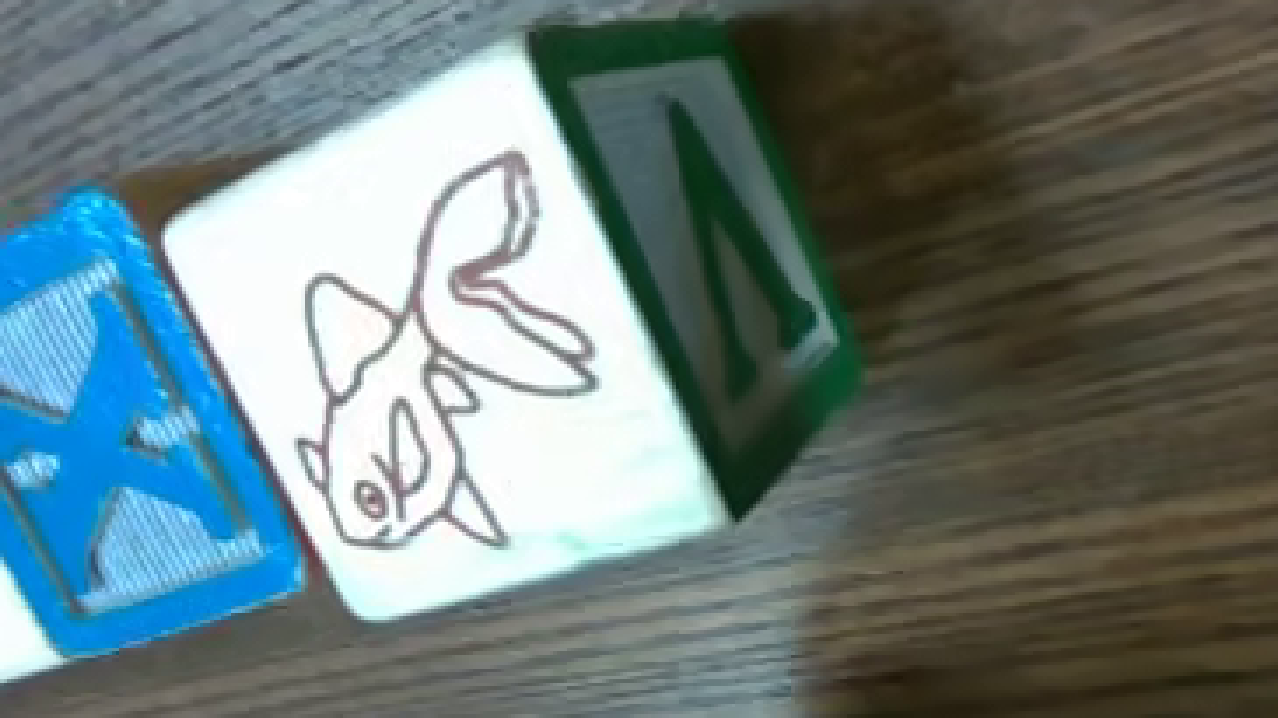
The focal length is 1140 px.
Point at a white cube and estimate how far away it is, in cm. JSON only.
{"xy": [523, 323], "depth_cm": 6.4}
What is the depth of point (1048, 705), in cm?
9.4
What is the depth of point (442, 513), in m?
0.07
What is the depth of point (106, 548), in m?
0.08
